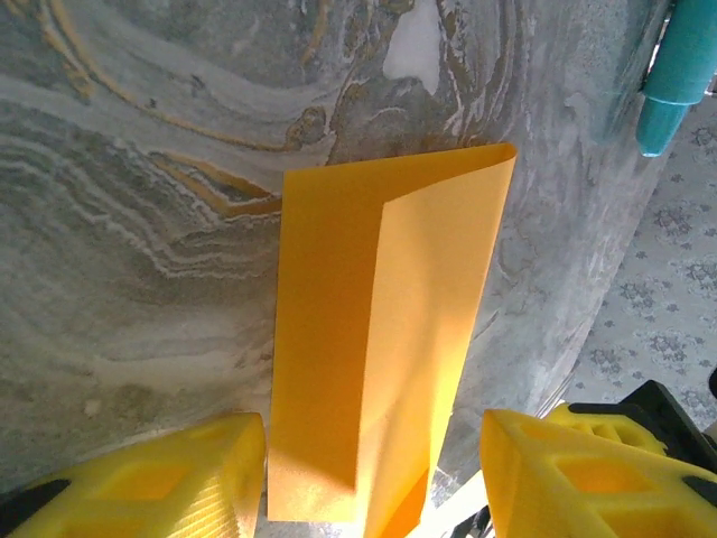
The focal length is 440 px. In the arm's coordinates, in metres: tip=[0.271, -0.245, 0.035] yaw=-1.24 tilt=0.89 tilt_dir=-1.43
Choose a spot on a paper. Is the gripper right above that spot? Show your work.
Paper: at (340, 402)
Where the gripper would land: (328, 405)
Error right in the picture ≈ 0.003 m
Error up in the picture ≈ -0.001 m
Picture right, in the arm's axes = (cos(yaw), sin(yaw)) = (cos(-1.24), sin(-1.24)) = (0.325, -0.946)
Picture up, in the arm's axes = (-sin(yaw), cos(yaw)) = (0.946, 0.325)
Move = error right × picture right + error up × picture up = 0.003 × (0.325, -0.946) + (-0.001) × (0.946, 0.325) = (0.000, -0.003) m
Goal = tip + move = (0.271, -0.245) + (0.000, -0.003) = (0.271, -0.248) m
Length of the move = √(0.000² + (-0.003)²) = 0.003 m
Lined up (within 0.02 m)? 0.003 < 0.02, so yes
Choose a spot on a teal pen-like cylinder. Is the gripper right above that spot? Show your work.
Teal pen-like cylinder: at (686, 62)
Where the gripper would land: (328, 405)
Error right in the picture ≈ 0.279 m
Error up in the picture ≈ 0.039 m
Picture right, in the arm's axes = (cos(yaw), sin(yaw)) = (cos(-1.24), sin(-1.24)) = (0.325, -0.946)
Picture up, in the arm's axes = (-sin(yaw), cos(yaw)) = (0.946, 0.325)
Move = error right × picture right + error up × picture up = 0.279 × (0.325, -0.946) + 0.039 × (0.946, 0.325) = (0.128, -0.251) m
Goal = tip + move = (0.271, -0.245) + (0.128, -0.251) = (0.399, -0.496) m
Length of the move = √(0.128² + (-0.251)²) = 0.282 m
Lined up (within 0.02 m)? 0.282 ≥ 0.02, so no
